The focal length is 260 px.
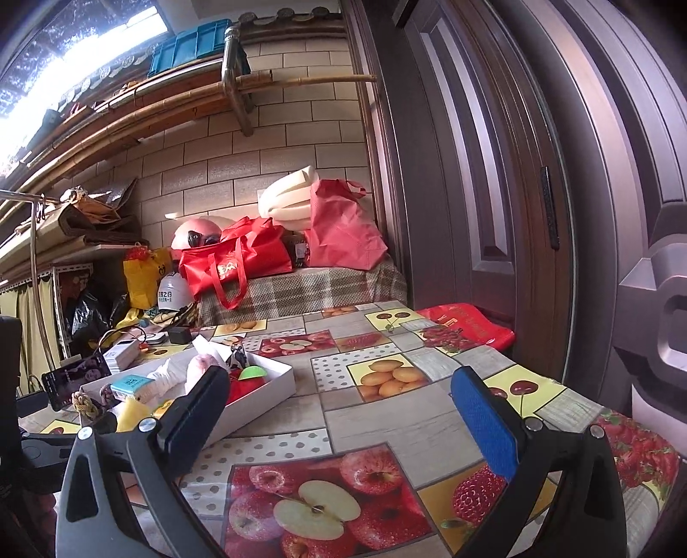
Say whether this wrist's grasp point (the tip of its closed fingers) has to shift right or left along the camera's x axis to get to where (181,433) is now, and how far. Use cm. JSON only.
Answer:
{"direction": "left", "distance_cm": 5.1}

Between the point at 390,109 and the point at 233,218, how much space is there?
2.764 feet

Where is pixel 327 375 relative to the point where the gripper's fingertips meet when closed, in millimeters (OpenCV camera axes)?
(-21, 99, 278)

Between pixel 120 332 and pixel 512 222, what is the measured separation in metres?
1.467

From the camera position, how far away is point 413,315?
2.113 ft

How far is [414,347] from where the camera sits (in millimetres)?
462

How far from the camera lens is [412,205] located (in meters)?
0.870

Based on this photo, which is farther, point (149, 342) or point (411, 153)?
point (411, 153)

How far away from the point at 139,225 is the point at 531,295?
5.228 ft

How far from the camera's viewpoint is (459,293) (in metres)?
0.902

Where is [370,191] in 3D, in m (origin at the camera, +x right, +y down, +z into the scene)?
(0.140, -0.452, 1.144)

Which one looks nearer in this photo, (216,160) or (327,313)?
(327,313)

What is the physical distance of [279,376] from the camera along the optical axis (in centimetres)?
33.5

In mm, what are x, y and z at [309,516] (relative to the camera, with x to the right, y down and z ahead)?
(-24, 177, 150)

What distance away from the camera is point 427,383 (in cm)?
33.5

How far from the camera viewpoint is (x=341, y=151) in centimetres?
117.6

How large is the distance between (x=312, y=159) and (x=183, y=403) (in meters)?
1.285

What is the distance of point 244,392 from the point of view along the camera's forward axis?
29.5 centimetres

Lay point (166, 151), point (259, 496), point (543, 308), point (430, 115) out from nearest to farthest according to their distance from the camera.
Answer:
1. point (259, 496)
2. point (543, 308)
3. point (430, 115)
4. point (166, 151)

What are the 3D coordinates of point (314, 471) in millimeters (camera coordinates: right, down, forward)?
(-24, 168, 204)

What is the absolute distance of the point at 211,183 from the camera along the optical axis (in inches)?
43.55

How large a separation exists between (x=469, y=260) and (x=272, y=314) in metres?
0.696

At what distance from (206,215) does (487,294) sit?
1.228 m

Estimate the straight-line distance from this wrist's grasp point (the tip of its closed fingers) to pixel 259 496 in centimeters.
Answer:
16.5

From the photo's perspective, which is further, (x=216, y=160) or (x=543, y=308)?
(x=216, y=160)

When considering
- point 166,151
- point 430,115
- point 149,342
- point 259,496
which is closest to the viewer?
point 259,496

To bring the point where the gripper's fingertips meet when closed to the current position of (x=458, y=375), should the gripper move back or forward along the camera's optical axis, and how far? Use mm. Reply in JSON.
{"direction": "back", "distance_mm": 29}
